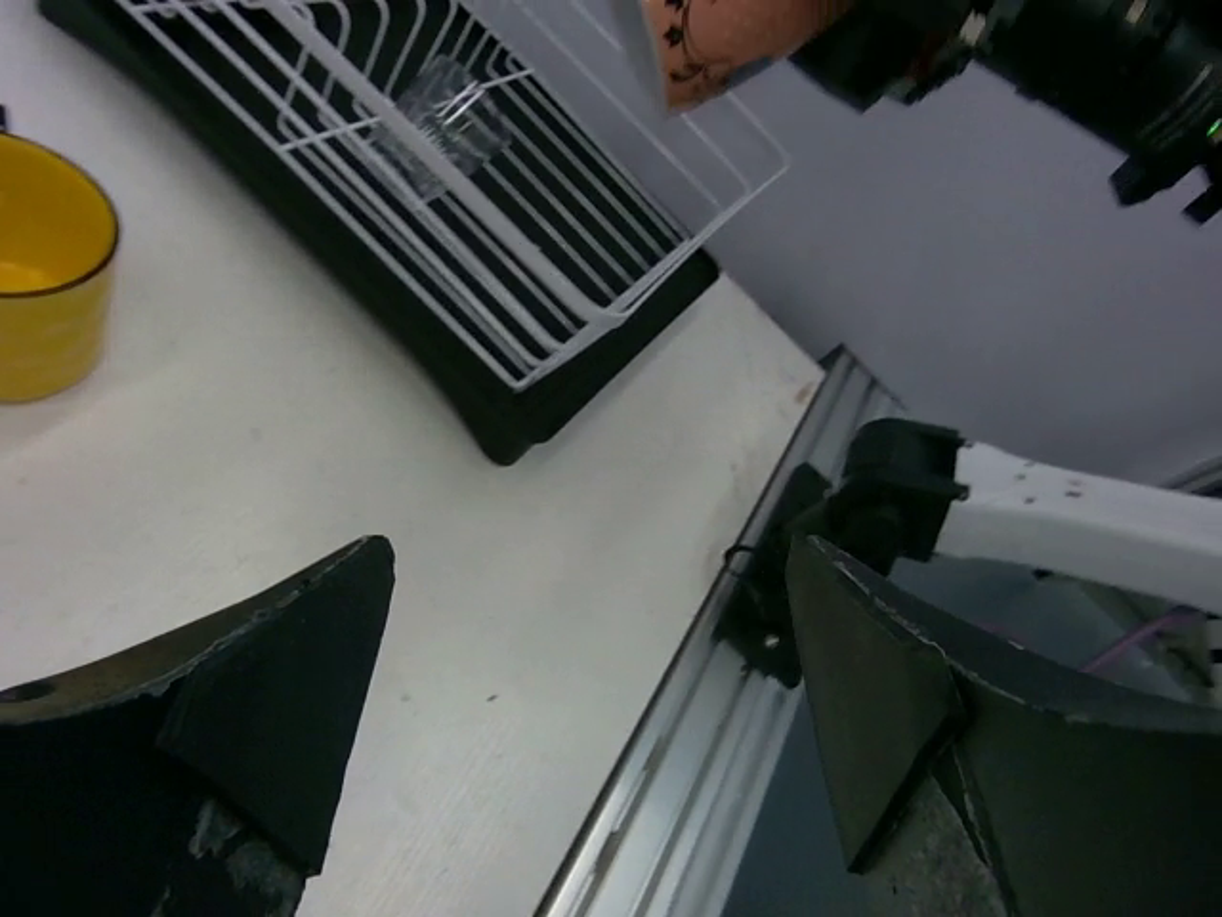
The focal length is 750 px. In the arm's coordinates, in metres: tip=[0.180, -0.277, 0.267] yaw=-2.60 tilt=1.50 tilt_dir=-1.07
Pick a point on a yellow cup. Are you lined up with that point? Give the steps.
Yellow cup: at (58, 214)
Spot straight below the gripper: (294, 823)
Offset right in the picture ≈ -0.176 m
Offset up in the picture ≈ 0.220 m
Picture right, in the arm's axes = (cos(yaw), sin(yaw)) = (cos(-2.60), sin(-2.60)) = (-0.857, -0.516)
Picture up, in the arm's axes = (-sin(yaw), cos(yaw)) = (0.516, -0.857)
Move = offset right · picture right + offset up · picture up = -0.176 · (-0.857, -0.516) + 0.220 · (0.516, -0.857) = (0.264, -0.098) m
Target = tip + move = (0.180, -0.277) + (0.264, -0.098) = (0.444, -0.375) m
Distance to move = √(0.264² + (-0.098)²) = 0.282 m
Lined up (within 0.02 m)? 0.282 ≥ 0.02, so no
